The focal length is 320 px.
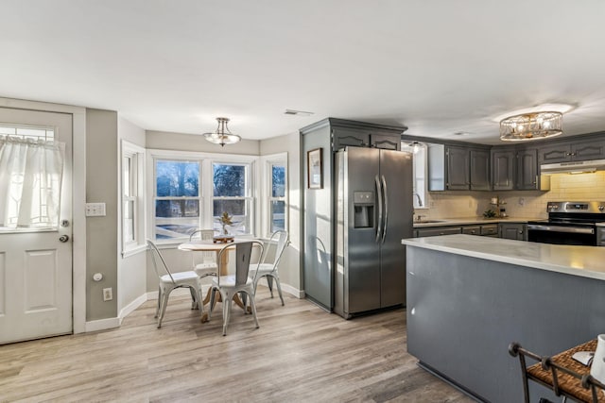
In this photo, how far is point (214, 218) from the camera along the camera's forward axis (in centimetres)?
471

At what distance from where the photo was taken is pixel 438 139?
16.2 ft

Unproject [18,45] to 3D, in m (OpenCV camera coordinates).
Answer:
(-1.66, -0.91, 1.90)

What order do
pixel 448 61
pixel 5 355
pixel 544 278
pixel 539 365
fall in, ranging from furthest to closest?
pixel 5 355 > pixel 448 61 > pixel 544 278 > pixel 539 365

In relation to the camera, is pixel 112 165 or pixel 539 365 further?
pixel 112 165

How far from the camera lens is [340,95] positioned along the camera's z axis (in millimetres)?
2840

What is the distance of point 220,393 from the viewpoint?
2.23 metres

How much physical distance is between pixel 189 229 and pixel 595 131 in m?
5.64

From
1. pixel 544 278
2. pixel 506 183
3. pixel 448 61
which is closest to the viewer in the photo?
pixel 544 278

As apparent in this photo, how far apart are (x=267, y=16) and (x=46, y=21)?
1118mm

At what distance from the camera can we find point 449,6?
4.94 feet

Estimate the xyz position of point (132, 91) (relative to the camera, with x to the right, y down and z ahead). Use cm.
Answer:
(-142, -93, 271)

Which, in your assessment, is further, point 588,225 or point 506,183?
point 506,183

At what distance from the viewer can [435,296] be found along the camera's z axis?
7.77 feet

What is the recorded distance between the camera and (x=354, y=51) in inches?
78.0

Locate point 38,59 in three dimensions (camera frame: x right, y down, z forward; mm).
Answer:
(-1706, -916, 2094)

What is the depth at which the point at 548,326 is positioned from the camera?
5.65 ft

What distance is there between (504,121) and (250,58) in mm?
2729

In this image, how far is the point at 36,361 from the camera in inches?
105

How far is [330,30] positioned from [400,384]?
2367mm

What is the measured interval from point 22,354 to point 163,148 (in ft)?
8.55

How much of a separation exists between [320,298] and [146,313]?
6.67 feet

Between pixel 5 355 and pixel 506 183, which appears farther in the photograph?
pixel 506 183
